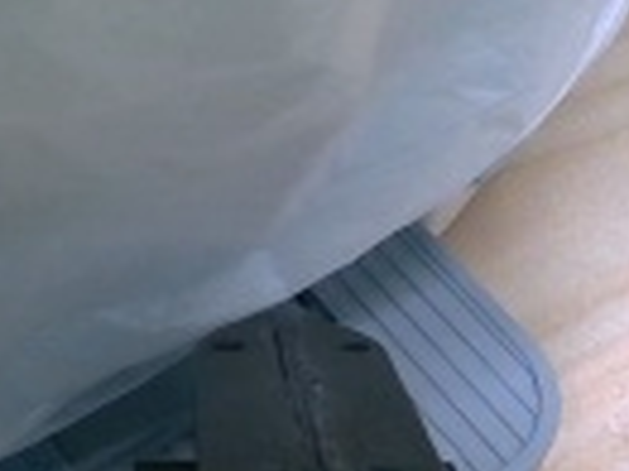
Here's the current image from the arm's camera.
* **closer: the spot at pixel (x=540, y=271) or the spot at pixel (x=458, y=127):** spot at pixel (x=458, y=127)
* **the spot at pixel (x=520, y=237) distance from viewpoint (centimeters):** 14.8
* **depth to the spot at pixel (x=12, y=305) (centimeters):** 8.5
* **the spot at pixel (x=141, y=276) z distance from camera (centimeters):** 9.1
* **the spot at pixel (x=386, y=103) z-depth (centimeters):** 9.5
